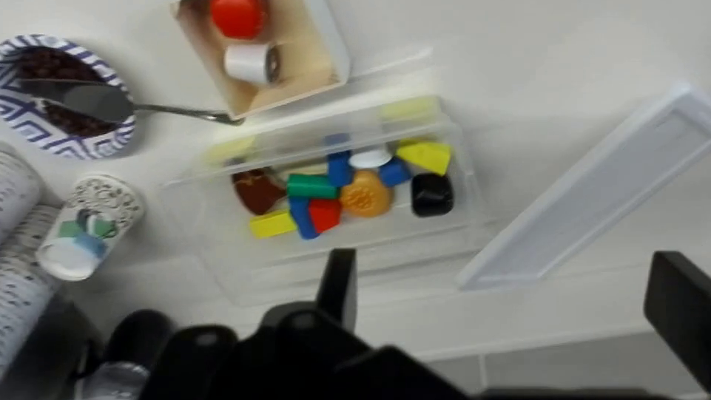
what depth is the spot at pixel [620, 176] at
Somewhere near 59.0 cm.

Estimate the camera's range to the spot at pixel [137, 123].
Somewhere near 64.0 cm.

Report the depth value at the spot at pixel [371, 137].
I'd say 57.1 cm.

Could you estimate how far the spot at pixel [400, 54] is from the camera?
About 55.7 cm.

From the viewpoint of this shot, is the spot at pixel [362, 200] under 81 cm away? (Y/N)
Y.

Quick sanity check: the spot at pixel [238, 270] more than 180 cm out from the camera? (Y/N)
N.

